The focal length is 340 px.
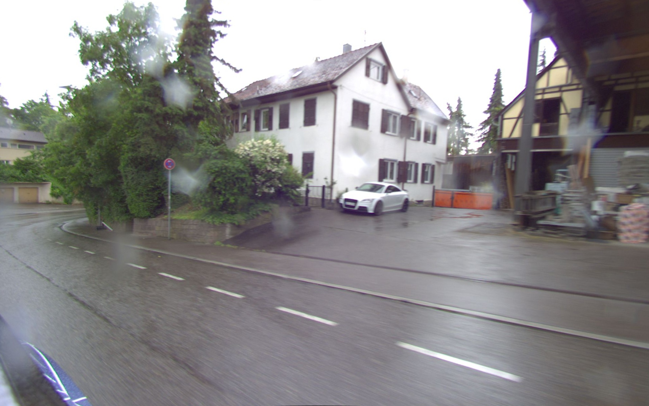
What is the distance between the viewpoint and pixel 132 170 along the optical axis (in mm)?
15501

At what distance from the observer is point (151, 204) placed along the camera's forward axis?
50.2 feet

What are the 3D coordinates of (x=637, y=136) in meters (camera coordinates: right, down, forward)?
(15.19, -3.04, 16.12)

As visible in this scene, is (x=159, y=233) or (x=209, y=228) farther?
(x=159, y=233)

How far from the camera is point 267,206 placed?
13.1 m

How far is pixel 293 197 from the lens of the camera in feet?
48.1

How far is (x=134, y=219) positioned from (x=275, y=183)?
9.31m

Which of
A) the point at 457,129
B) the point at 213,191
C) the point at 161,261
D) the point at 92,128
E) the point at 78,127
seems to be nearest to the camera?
the point at 213,191

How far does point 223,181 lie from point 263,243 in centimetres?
255

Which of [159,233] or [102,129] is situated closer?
[159,233]

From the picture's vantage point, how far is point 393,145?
19.3 metres

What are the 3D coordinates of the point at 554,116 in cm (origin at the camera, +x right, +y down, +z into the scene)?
(1579, -558, 2268)

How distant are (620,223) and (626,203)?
1088 millimetres

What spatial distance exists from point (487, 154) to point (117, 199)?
2728 cm

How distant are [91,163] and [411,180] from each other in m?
18.5

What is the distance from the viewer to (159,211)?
51.1 feet

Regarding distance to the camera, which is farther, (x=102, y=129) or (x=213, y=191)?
(x=102, y=129)

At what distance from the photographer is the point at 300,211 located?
47.4ft

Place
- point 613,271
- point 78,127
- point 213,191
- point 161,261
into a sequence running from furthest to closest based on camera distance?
point 78,127, point 161,261, point 213,191, point 613,271

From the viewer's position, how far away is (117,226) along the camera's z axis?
59.7 feet

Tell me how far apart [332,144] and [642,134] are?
1471 centimetres

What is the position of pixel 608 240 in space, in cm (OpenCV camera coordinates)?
(721, 93, 842)

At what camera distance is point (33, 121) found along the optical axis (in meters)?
63.5
